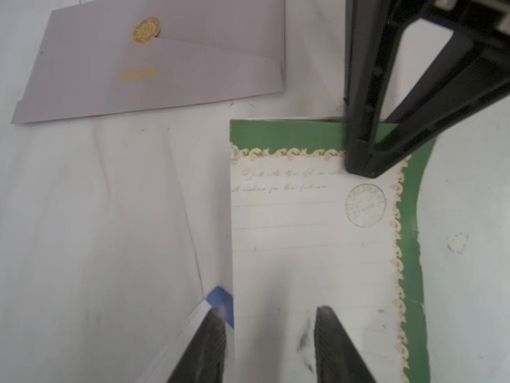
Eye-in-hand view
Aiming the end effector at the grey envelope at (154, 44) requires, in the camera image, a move up.
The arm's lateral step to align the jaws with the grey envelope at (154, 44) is 0.090 m left.
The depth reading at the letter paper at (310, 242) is 0.131 m.
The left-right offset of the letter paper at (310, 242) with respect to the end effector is 0.017 m right.
